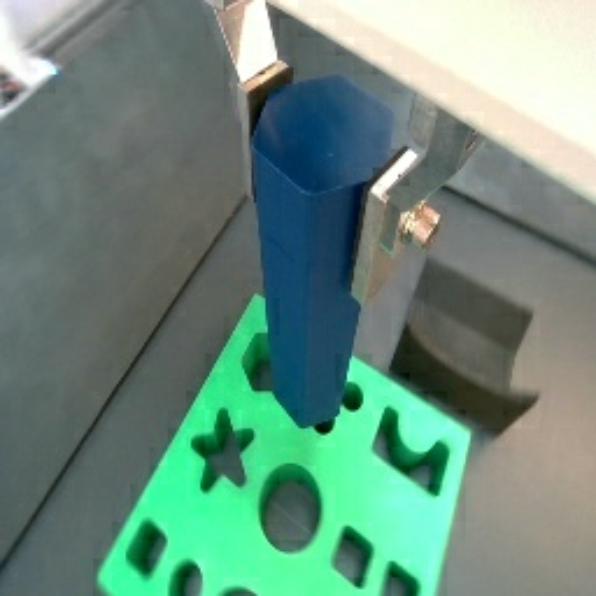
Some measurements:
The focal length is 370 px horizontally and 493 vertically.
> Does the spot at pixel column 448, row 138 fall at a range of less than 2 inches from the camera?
No
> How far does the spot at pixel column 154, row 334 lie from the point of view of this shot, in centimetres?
Close to 43.0 centimetres.
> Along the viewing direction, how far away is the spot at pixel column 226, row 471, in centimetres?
Roughly 36.0 centimetres.
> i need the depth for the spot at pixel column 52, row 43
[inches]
28.3 inches, roughly.
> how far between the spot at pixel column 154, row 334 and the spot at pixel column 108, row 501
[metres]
Best guess: 0.142 metres.
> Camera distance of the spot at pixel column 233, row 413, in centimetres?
It's 33.7 centimetres away.
